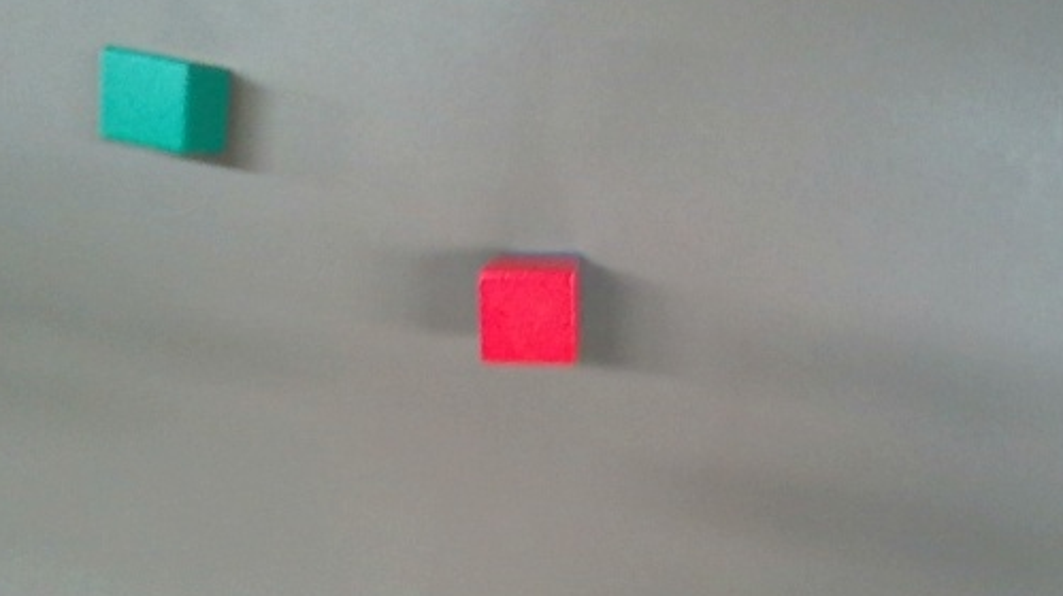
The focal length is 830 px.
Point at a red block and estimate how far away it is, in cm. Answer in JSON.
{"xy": [529, 292], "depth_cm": 41.9}
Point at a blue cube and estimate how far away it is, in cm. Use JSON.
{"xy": [165, 103], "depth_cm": 44.3}
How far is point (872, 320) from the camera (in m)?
0.505
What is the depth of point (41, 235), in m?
0.523
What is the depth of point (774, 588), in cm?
55.8
